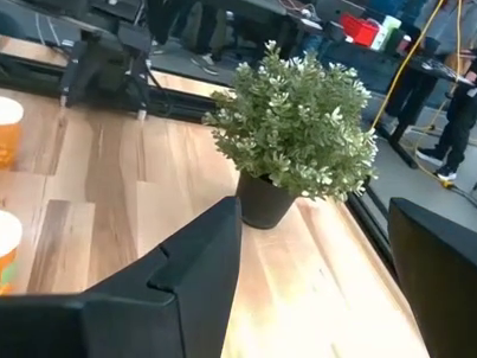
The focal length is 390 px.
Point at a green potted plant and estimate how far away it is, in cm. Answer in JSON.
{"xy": [294, 139], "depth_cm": 39.8}
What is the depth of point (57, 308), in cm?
3.5
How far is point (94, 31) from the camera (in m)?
0.39
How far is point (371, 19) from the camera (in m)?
2.60
